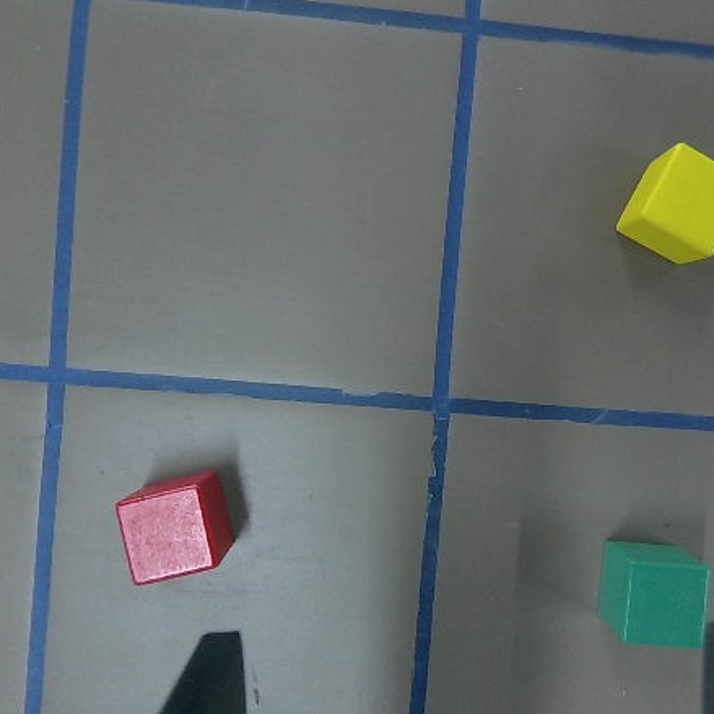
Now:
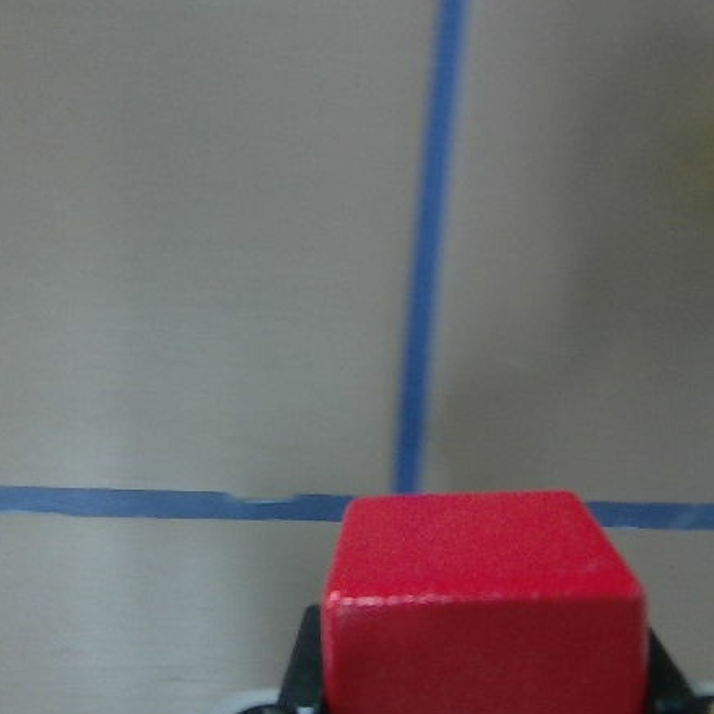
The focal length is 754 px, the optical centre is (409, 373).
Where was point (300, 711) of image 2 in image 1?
on the gripper
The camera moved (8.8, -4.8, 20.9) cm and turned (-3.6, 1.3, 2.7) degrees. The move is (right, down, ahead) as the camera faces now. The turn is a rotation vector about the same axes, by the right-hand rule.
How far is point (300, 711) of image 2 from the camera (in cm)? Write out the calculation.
Match in image 1: it moves with the camera, so can't triangulate
Depth by eye ≈ 11.2 cm
